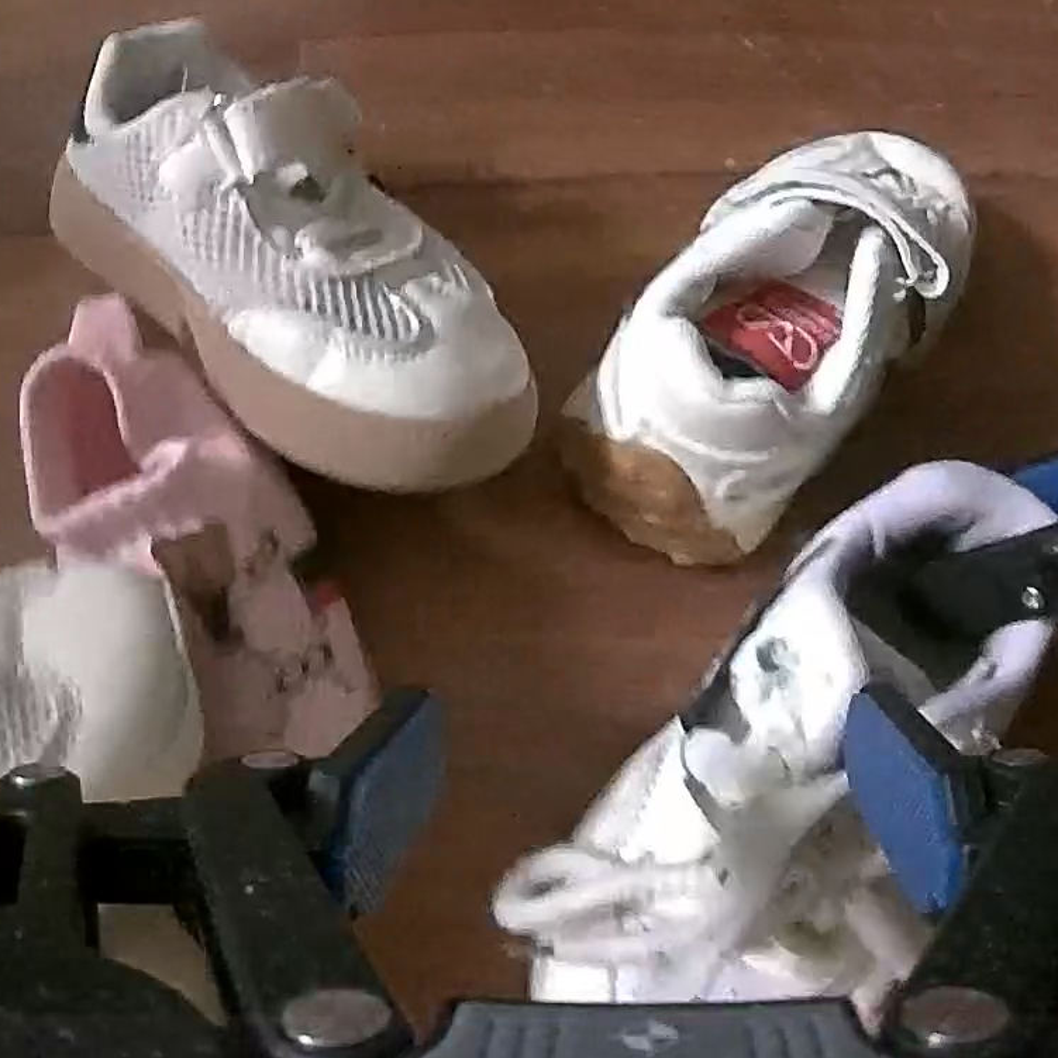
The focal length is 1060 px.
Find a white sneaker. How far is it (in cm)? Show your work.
Pixel: (823, 268)
Endpoints: (678, 256), (863, 414)
Apparent span = sqrt((863 - 678)^2 + (414 - 256)^2) = 243 px
Actual span ≈ 5.7 cm
Distance = focal length * actual span / apparent span = 1060 * 5.7 / 243 = 24.9 cm
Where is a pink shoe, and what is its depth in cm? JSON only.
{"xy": [142, 472], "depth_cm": 21.3}
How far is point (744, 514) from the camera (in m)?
0.257
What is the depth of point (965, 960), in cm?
6.6
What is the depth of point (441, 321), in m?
0.238
